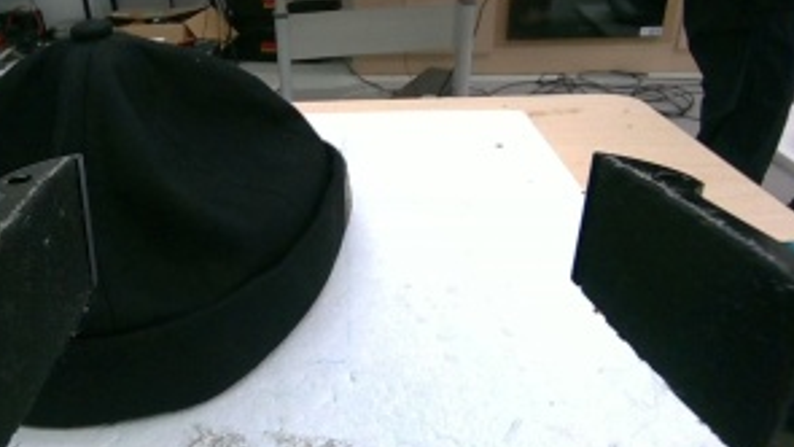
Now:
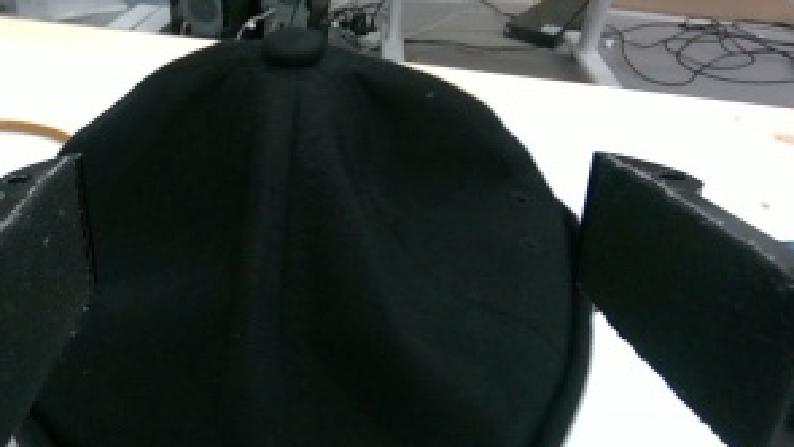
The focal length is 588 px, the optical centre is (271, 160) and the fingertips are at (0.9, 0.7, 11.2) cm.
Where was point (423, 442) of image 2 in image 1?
[196, 255]
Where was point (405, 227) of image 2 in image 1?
[186, 144]
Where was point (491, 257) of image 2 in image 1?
[258, 165]
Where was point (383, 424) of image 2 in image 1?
[166, 246]
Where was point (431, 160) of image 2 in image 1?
[209, 106]
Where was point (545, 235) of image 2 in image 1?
[306, 157]
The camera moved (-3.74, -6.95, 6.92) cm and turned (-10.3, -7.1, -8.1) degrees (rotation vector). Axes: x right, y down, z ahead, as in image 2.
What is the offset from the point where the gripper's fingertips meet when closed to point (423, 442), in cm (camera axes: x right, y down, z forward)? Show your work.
In image 1: (196, 255)
Lens distortion: small
With the camera's turn undone = (196, 255) rotated by (10.3, 7.1, 8.1) degrees = (265, 142)
Shift in y = 142 - 442 = -300 px
Pixels from centre = 142 - 160 = -18 px
Depth = (focal length · move down - pixels from centre · move ahead) / shift = (588 · (-6.95) - (-18) · 6.92) / (-300) = (-4086.6 - (-124.56)) / (-300) = -3962.04 / (-300) = 13.2 cm
Right of the camera = (x - centre x) · depth / focal length = (423 - 271) · 13.2 / 588 = 3.4 cm
Down from the camera = (y - centre y) · depth / focal length = (442 - 160) · 13.2 / 588 = 6.3 cm
Offset = (right, down, depth) - fingertips = (3.4, 6.3, 13.2) - (0.9, 0.7, 11.2) = (2.5, 5.6, 2.0) cm
Between the fingers? no
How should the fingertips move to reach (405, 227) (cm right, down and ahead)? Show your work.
In image 1: (186, 144)
Lens distortion: small
With the camera's turn undone = (186, 144) rotated by (10.3, 7.1, 8.1) degrees = (269, 31)
Shift in y = 31 - 227 = -196 px
Pixels from centre = 31 - 160 = -129 px
Depth = (focal length · move down - pixels from centre · move ahead) / shift = (588 · (-6.95) - (-129) · 6.92) / (-196) = (-4086.6 - (-892.68)) / (-196) = -3193.92 / (-196) = 16.3 cm
Right of the camera = (x - centre x) · depth / focal length = (405 - 271) · 16.3 / 588 = 3.7 cm
Down from the camera = (y - centre y) · depth / focal length = (227 - 160) · 16.3 / 588 = 1.9 cm
Offset = (right, down, depth) - fingertips = (3.7, 1.9, 16.3) - (0.9, 0.7, 11.2) = (2.8, 1.2, 5.1) cm
Between the fingers? no
